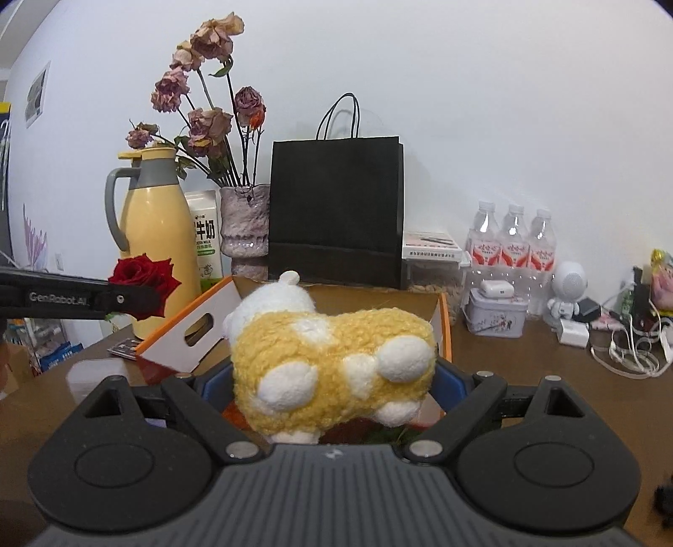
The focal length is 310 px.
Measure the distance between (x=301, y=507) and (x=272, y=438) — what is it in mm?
76

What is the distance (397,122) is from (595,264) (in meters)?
0.528

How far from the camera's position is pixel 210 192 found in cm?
61.6

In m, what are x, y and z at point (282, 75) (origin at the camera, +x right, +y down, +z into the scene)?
(-0.123, -0.476, 0.604)

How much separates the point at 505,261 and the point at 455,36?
1.577ft

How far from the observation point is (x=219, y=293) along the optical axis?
0.456 metres

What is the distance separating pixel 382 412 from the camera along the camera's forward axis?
0.117m

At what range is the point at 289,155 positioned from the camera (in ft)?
1.832

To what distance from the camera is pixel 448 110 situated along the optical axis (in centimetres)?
53.3

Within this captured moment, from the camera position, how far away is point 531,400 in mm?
71

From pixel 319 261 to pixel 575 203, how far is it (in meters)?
0.550

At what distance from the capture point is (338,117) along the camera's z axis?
0.605m

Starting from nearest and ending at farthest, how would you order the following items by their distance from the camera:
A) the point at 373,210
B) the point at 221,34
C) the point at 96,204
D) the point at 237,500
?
1. the point at 237,500
2. the point at 221,34
3. the point at 373,210
4. the point at 96,204

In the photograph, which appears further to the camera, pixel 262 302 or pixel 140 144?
pixel 140 144

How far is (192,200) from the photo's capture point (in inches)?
23.54

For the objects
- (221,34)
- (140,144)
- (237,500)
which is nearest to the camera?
(237,500)

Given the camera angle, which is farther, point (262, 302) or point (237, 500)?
point (262, 302)

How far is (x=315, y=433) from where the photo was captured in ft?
0.366

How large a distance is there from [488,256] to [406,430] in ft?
1.429

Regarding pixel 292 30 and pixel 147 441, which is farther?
pixel 292 30

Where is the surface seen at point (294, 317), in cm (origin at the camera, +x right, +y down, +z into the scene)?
(-1.7, 1.5, 12.8)

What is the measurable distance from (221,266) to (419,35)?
25.87 inches

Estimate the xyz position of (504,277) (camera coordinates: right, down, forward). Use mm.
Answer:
(324, -9, 544)
